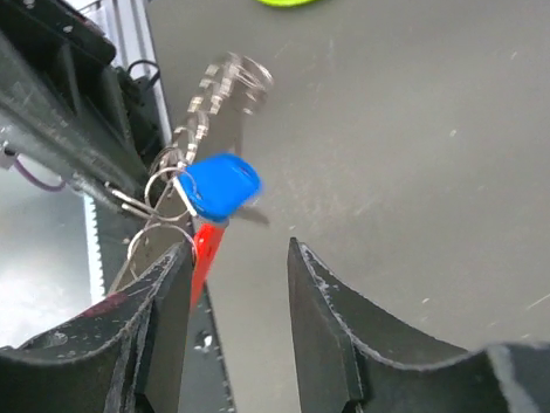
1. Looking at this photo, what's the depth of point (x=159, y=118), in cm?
Looks like 56.6 centimetres.
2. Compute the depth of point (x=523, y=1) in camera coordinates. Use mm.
Looks like 494 millimetres.
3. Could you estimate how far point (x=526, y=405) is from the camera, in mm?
Estimated at 33 millimetres.
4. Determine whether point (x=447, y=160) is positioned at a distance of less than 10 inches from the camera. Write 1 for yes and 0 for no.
0
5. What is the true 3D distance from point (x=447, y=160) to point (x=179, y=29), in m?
My estimate is 0.407 metres.
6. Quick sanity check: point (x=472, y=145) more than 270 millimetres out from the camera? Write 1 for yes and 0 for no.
1
